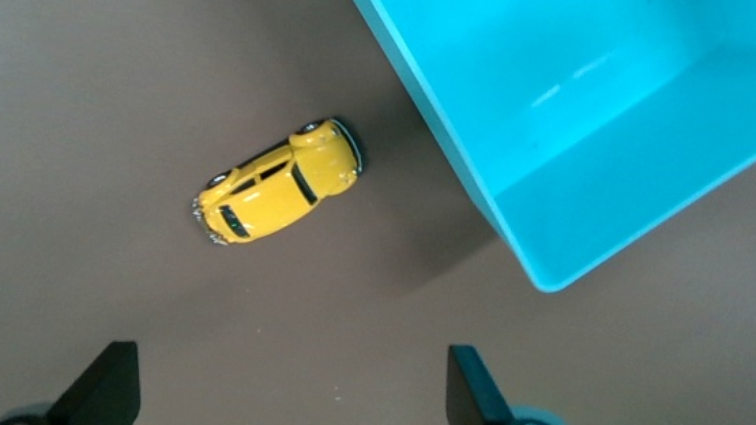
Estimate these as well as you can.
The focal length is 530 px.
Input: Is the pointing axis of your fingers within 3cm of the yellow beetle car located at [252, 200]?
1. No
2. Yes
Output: 1
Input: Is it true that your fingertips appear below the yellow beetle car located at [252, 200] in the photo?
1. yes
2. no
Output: 1
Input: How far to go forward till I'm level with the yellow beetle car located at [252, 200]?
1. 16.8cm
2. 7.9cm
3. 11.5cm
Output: 1
